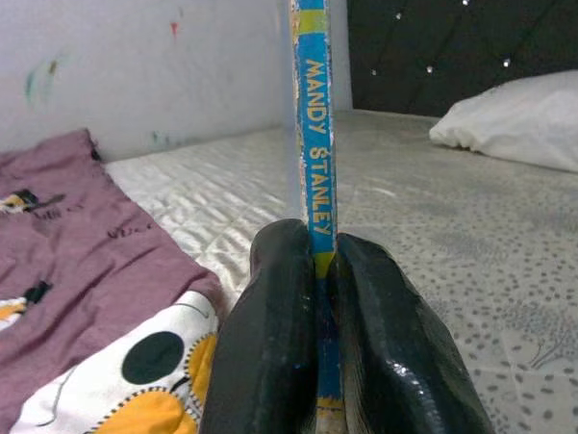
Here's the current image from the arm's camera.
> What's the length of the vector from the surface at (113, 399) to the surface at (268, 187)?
roughly 612 mm
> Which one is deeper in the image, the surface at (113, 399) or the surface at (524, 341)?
the surface at (524, 341)
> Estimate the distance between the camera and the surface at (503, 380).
roughly 320 mm
